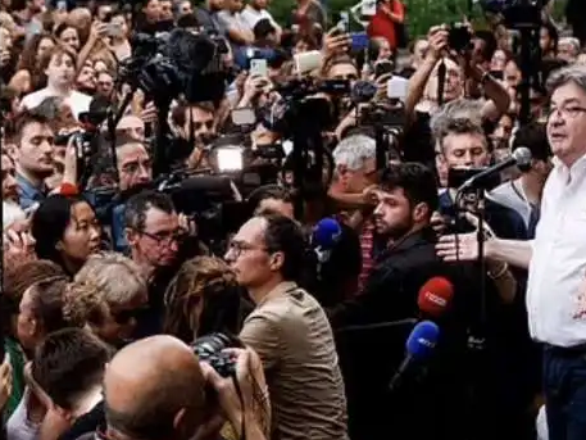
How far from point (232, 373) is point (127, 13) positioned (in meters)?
18.2

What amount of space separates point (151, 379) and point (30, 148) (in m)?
5.99

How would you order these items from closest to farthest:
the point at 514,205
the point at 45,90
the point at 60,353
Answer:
the point at 60,353 < the point at 514,205 < the point at 45,90

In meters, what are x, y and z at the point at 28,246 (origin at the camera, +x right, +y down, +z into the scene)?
(-1.25, 0.13, 9.06)

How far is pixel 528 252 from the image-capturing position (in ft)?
26.5

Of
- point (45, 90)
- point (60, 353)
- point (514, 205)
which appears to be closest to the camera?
point (60, 353)

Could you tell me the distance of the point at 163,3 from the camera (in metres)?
20.5

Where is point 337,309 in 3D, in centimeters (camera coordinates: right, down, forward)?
(19, 38, 823)

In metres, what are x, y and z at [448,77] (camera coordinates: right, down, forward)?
(1.12, -1.03, 13.84)

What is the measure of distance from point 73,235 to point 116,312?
1797 millimetres

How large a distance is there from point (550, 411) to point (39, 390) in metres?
2.32

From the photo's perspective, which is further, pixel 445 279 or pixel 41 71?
pixel 41 71

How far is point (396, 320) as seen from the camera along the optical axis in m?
8.11

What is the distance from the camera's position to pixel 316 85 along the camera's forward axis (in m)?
10.7

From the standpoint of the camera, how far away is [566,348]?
753 centimetres

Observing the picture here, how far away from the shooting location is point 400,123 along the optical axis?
38.6ft

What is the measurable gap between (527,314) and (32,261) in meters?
2.11

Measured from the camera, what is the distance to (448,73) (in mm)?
13757

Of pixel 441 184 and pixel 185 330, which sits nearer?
pixel 185 330

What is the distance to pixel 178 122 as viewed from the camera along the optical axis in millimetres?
13033

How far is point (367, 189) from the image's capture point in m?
9.78

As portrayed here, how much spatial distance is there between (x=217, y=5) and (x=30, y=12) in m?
2.76

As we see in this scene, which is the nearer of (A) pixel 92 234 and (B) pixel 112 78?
(A) pixel 92 234
